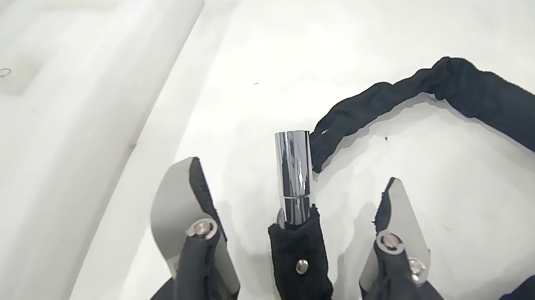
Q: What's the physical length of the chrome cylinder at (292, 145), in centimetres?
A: 4.7 cm
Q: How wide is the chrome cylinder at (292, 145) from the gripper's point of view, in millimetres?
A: 17 mm
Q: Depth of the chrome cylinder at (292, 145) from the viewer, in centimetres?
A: 12.2 cm
